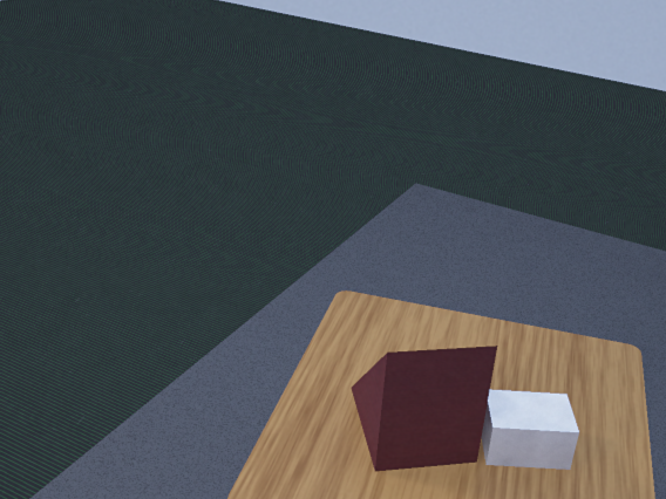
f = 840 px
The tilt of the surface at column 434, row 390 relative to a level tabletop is 90 deg.
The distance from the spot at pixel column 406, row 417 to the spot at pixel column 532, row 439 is 11.8cm.
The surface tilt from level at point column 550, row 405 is 0 deg.
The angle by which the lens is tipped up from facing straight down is 61 deg.
